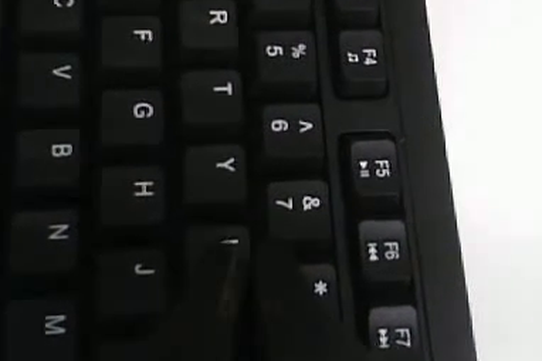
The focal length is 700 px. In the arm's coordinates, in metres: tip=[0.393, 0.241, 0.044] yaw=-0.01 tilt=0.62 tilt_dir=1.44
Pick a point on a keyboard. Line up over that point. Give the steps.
Keyboard: pixel (139, 50)
Going straight down, the gripper lands at: (228, 329)
Error right in the picture ≈ -0.023 m
Error up in the picture ≈ 0.065 m
Picture right, in the arm's axes = (cos(yaw), sin(yaw)) = (cos(-0.01), sin(-0.01)) = (1.000, -0.010)
Picture up, in the arm's axes = (-sin(yaw), cos(yaw)) = (0.010, 1.000)
Move = error right * picture right + error up * picture up = -0.023 * (1.000, -0.010) + 0.065 * (0.010, 1.000) = (-0.022, 0.065) m
Goal = tip + move = (0.393, 0.241) + (-0.022, 0.065) = (0.371, 0.306) m
Distance to move = sqrt((-0.022)^2 + 0.065^2) = 0.069 m
Lined up to begin with (within 0.02 m)? 0.069 >= 0.02, so no
